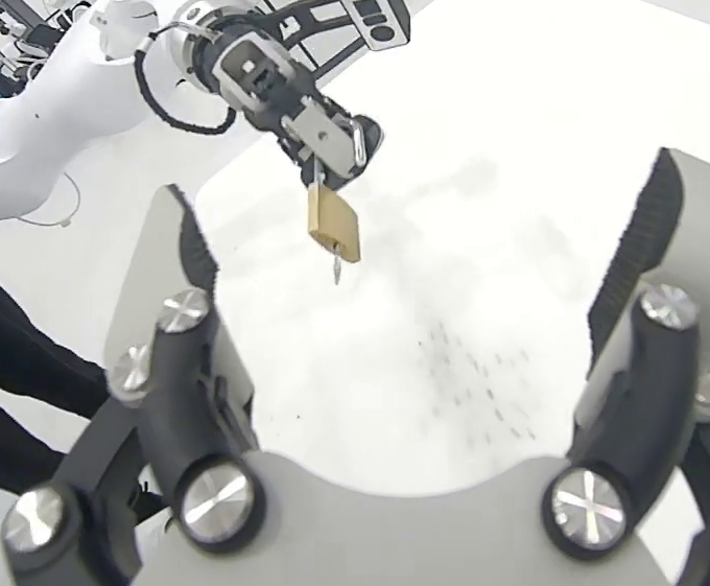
[request] What distance is the spot at pixel (646, 150) from the camera at? Answer in millimeters. Digits only.
[reply] 348
[request] Which is the more distant of the spot at pixel (401, 114) and the spot at pixel (374, 367)?
[reply] spot at pixel (401, 114)
[request] How far is the spot at pixel (401, 114) located from the spot at pixel (533, 0)? Answer in millimeters. Digits only.
[reply] 213
[request] Need depth of the spot at pixel (271, 369) from the camera. Answer in millimeters. Digits only.
[reply] 483
[request] Which is farther out, the spot at pixel (533, 0) or the spot at pixel (274, 427)?
[reply] spot at pixel (533, 0)
[request] please estimate depth for the spot at pixel (544, 67)
Answer in millimeters. Digits only.
[reply] 459
